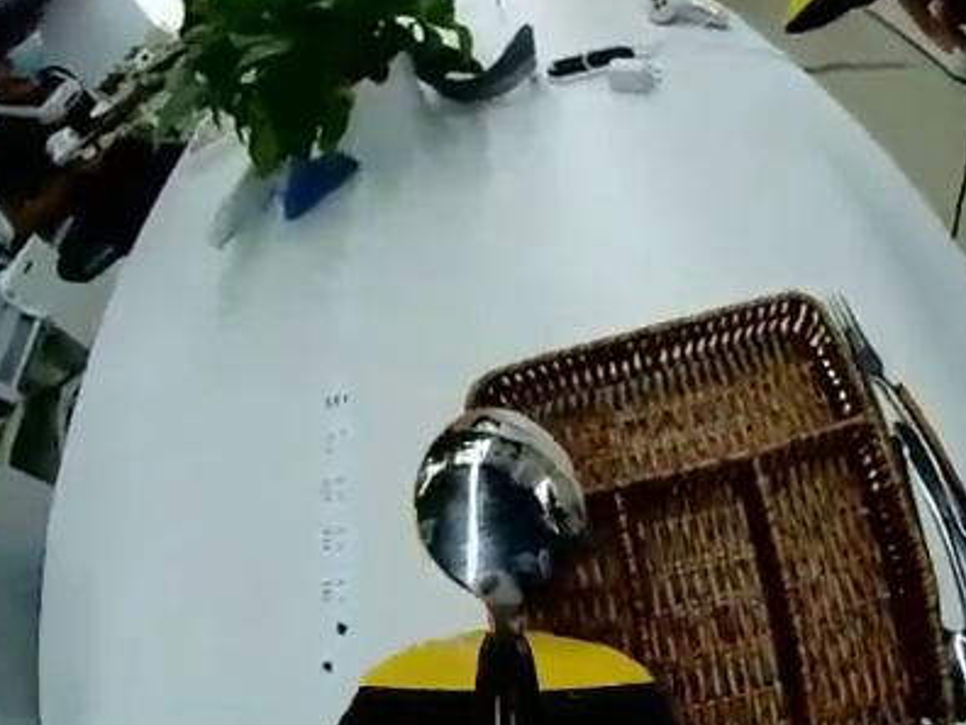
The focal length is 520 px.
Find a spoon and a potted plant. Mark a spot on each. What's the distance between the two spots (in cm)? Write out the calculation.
Spoon: at (498, 494), depth ≈ 13.2 cm
Potted plant: at (281, 47), depth ≈ 37.3 cm
Gap in the image plane ≈ 42.7 cm
Depth gap = 37.3 − 13.2 = 24.1 cm
Total distance = √(gap in the image plane² + depth gap²) = √(42.7² + 24.1²) = 49.0 cm
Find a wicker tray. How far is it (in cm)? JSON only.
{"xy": [754, 567], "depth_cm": 27.7}
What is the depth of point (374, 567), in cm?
37.0
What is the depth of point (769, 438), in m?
0.30
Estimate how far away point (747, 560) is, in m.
0.28
